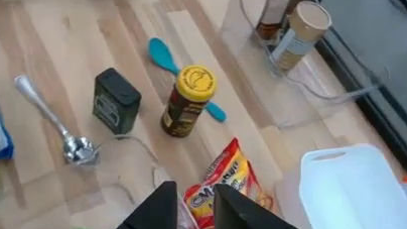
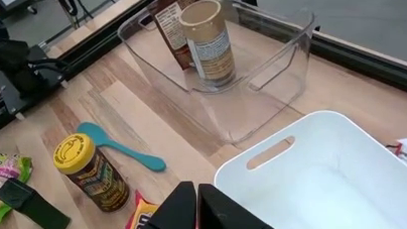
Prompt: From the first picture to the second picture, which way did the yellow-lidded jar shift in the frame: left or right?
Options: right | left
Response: left

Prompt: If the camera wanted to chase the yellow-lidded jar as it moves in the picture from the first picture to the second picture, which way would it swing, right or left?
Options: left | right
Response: left

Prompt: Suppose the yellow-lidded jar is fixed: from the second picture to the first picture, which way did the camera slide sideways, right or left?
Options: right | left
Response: left

